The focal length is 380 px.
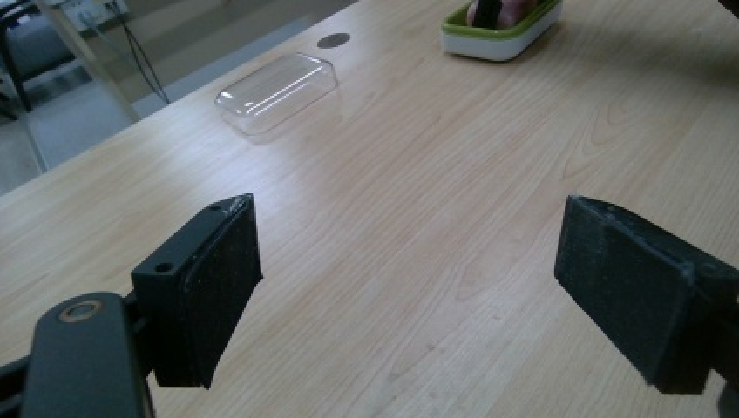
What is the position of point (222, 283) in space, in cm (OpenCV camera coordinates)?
(-3.1, 1.6, 7.9)

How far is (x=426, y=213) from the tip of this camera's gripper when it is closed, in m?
0.172

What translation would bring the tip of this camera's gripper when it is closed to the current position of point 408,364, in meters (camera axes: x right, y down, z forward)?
(0.012, 0.080, 0.095)

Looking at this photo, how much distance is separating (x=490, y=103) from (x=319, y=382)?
283 millimetres

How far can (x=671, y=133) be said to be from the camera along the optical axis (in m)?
0.280

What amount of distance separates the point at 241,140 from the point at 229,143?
1.4cm

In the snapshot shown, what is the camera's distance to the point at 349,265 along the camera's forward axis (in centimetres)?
26.3

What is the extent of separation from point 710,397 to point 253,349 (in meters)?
0.234

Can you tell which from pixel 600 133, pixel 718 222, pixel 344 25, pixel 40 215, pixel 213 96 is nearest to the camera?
pixel 718 222

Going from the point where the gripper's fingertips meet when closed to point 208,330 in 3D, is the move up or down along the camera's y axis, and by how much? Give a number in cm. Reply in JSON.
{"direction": "down", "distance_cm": 1.7}

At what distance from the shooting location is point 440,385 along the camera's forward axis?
7.72 inches

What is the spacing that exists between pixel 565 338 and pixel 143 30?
161.6 centimetres

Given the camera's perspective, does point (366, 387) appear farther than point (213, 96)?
No

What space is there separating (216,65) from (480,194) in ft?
4.962

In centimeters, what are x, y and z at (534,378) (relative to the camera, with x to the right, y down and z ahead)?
(8.4, 8.6, 18.8)

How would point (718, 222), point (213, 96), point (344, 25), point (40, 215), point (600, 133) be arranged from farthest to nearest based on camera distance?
point (344, 25) > point (213, 96) > point (40, 215) > point (600, 133) > point (718, 222)

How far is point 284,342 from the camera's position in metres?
0.234

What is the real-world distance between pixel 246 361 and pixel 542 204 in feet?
0.725

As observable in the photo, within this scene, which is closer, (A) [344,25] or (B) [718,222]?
(B) [718,222]

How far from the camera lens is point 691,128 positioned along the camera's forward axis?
0.279 meters

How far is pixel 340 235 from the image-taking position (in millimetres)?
285

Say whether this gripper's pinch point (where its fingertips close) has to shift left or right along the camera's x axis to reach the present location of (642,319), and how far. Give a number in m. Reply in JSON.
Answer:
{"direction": "right", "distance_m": 0.044}

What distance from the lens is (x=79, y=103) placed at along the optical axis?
7.968ft

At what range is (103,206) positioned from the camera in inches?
15.18

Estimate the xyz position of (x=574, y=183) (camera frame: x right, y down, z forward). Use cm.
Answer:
(14.8, -1.8, 26.9)

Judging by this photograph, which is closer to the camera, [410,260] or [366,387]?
[366,387]

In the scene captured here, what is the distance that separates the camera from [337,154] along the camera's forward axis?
355 millimetres
